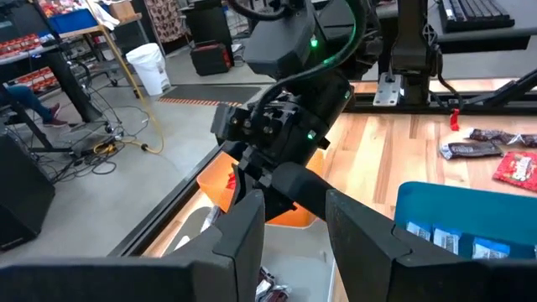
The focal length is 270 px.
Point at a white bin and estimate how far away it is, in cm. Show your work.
Location: (144, 57)
Edge pixels: (139, 76), (164, 60)
Size in the image = √((164 - 139)² + (76 - 60)²) = 30 px
True size ≈ 40.5 cm
Depth = focal length · true size / size in the image = 270 · 40.5 / 30 = 364.5 cm
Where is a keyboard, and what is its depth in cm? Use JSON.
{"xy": [466, 15], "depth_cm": 79.1}
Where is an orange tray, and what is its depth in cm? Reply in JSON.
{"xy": [213, 177], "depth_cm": 47.7}
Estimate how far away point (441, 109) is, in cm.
56.7
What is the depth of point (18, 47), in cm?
243.1
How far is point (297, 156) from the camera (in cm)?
26.6
